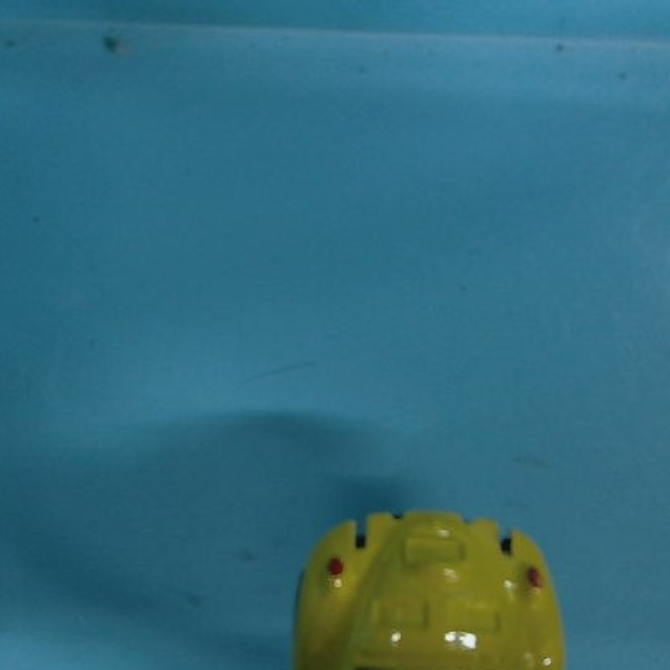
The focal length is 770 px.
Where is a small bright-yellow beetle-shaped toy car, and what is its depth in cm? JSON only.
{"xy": [428, 647], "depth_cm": 11.2}
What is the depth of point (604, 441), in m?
0.172
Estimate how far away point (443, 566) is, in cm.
11.9
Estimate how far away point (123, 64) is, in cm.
15.1
